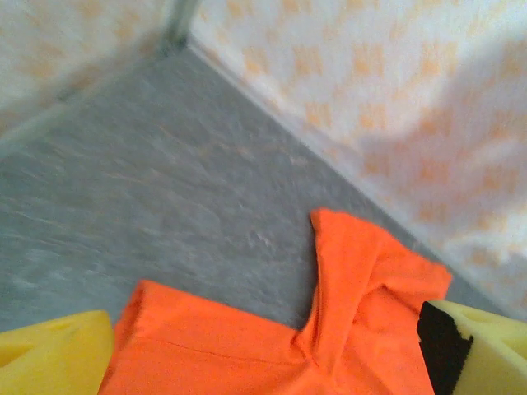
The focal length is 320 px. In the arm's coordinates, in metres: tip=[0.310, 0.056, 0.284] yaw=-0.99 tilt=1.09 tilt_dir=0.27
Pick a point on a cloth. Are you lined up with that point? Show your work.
Cloth: at (184, 343)
Going straight down, the gripper lands at: (121, 369)
Offset right in the image: about 0.055 m
Offset up in the image: about 0.026 m
Image right, in the arm's axes = (cos(yaw), sin(yaw)) = (cos(-0.99), sin(-0.99)) = (0.549, -0.836)
Image up, in the arm's axes = (-sin(yaw), cos(yaw)) = (0.836, 0.549)
Move = offset right * image right + offset up * image up = 0.055 * (0.549, -0.836) + 0.026 * (0.836, 0.549) = (0.052, -0.032) m
Goal = tip + move = (0.310, 0.056) + (0.052, -0.032) = (0.362, 0.024) m
Length of the move = sqrt(0.052^2 + (-0.032)^2) = 0.061 m
Lined up (within 0.02 m)? 0.061 >= 0.02, so no
